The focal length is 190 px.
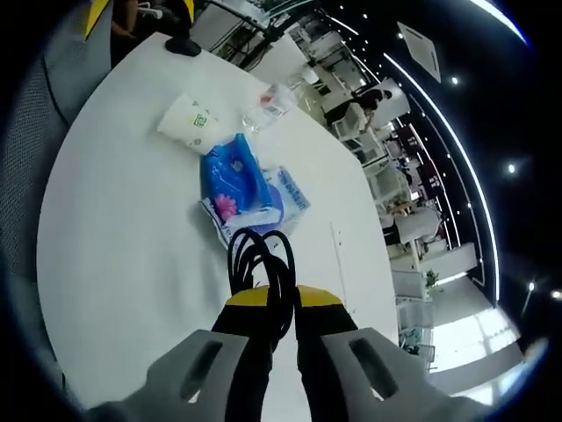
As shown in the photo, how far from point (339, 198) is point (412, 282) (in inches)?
47.99

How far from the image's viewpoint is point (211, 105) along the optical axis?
0.995 feet

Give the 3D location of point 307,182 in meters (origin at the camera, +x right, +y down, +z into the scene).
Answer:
(0.060, -0.062, 0.466)

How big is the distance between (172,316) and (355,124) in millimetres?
2745

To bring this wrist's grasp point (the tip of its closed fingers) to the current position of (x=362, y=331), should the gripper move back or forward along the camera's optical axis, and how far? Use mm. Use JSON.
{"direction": "back", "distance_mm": 69}

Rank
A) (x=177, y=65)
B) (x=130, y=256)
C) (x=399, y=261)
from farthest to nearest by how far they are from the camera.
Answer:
(x=399, y=261) > (x=177, y=65) > (x=130, y=256)

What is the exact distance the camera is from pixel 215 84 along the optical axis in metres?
0.332

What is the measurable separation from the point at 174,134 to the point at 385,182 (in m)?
2.414

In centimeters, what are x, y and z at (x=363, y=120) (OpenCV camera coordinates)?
(110.2, -121.0, 221.8)

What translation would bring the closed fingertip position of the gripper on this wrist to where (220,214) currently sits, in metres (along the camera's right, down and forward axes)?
(-0.089, -0.045, 0.090)

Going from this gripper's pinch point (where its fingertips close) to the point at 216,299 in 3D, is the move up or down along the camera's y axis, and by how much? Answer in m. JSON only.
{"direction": "down", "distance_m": 0.058}

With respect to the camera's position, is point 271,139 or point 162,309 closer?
point 162,309

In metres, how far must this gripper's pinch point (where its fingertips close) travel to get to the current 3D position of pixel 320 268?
0.267

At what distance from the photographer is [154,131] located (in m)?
0.202

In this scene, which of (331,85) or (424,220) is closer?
(424,220)

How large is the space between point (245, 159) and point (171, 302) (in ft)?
0.700

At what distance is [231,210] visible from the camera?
22.3 cm

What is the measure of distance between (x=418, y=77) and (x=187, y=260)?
218.62 inches

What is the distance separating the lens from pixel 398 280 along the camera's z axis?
1.223 metres

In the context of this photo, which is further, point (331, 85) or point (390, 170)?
point (331, 85)

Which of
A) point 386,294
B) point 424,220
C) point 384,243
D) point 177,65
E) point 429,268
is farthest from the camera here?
point 429,268

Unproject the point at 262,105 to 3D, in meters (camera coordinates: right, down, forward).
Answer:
(-0.041, -0.192, 0.311)

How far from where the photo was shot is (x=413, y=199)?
2540 millimetres

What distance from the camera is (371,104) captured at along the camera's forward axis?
2.720 metres

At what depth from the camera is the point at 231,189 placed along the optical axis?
0.792 feet

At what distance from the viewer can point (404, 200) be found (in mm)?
2043

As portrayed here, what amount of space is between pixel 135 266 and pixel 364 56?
695.4cm
